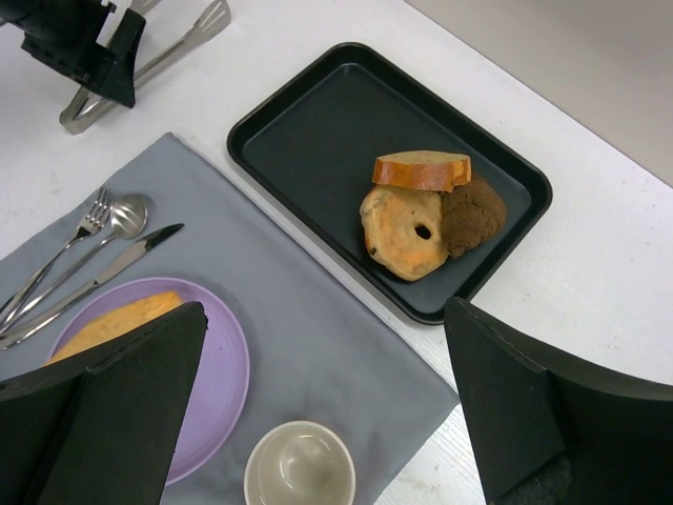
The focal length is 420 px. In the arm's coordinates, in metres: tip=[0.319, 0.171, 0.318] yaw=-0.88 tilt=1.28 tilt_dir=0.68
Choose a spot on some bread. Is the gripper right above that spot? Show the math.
Bread: pixel (431, 170)
Where the gripper would land: (325, 389)
Error right in the image ≈ 0.102 m
Error up in the image ≈ 0.194 m
Image right, in the arm's axes = (cos(yaw), sin(yaw)) = (cos(-0.88), sin(-0.88)) = (0.637, -0.771)
Image up, in the arm's axes = (-sin(yaw), cos(yaw)) = (0.771, 0.637)
Move = error right × image right + error up × image up = 0.102 × (0.637, -0.771) + 0.194 × (0.771, 0.637) = (0.215, 0.045) m
Goal = tip + move = (0.319, 0.171) + (0.215, 0.045) = (0.534, 0.216) m
Distance to move = √(0.215² + 0.045²) = 0.220 m
Lined up (within 0.02 m)? 0.220 ≥ 0.02, so no
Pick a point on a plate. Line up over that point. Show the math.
Plate: pixel (223, 376)
Where the gripper would land: (325, 389)
Error right in the image ≈ -0.101 m
Error up in the image ≈ 0.012 m
Image right, in the arm's axes = (cos(yaw), sin(yaw)) = (cos(-0.88), sin(-0.88)) = (0.637, -0.771)
Image up, in the arm's axes = (-sin(yaw), cos(yaw)) = (0.771, 0.637)
Move = error right × image right + error up × image up = -0.101 × (0.637, -0.771) + 0.012 × (0.771, 0.637) = (-0.055, 0.086) m
Goal = tip + move = (0.319, 0.171) + (-0.055, 0.086) = (0.264, 0.257) m
Distance to move = √((-0.055)² + 0.086²) = 0.102 m
Already lined up (within 0.02 m)? 0.102 ≥ 0.02, so no
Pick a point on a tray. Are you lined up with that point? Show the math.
Tray: pixel (309, 144)
Where the gripper would land: (325, 389)
Error right in the image ≈ -0.022 m
Error up in the image ≈ 0.291 m
Image right, in the arm's axes = (cos(yaw), sin(yaw)) = (cos(-0.88), sin(-0.88)) = (0.637, -0.771)
Image up, in the arm's axes = (-sin(yaw), cos(yaw)) = (0.771, 0.637)
Move = error right × image right + error up × image up = -0.022 × (0.637, -0.771) + 0.291 × (0.771, 0.637) = (0.210, 0.202) m
Goal = tip + move = (0.319, 0.171) + (0.210, 0.202) = (0.529, 0.373) m
Distance to move = √(0.210² + 0.202²) = 0.291 m
Lined up (within 0.02 m)? 0.291 ≥ 0.02, so no
